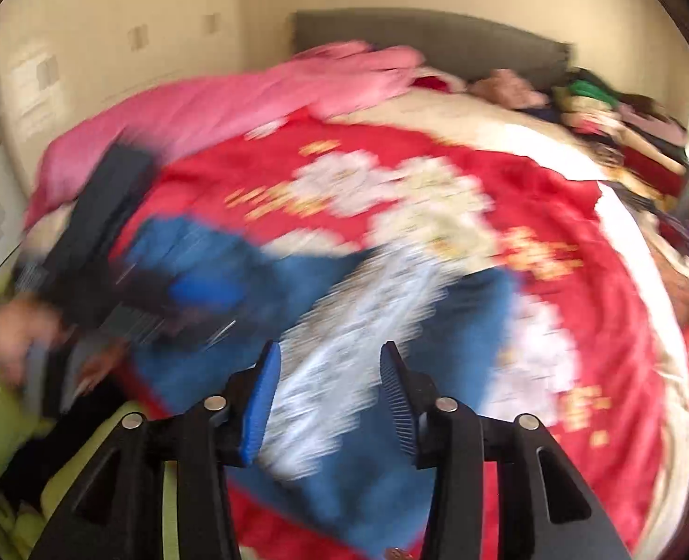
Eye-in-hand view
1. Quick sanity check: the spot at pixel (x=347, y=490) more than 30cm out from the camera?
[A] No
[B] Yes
[A] No
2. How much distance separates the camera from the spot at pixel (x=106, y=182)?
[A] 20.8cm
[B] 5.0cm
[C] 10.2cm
[C] 10.2cm
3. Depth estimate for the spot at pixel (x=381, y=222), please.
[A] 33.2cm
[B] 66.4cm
[A] 33.2cm
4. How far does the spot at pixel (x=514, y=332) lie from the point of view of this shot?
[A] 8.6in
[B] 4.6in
[A] 8.6in
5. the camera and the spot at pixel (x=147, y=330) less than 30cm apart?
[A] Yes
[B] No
[A] Yes
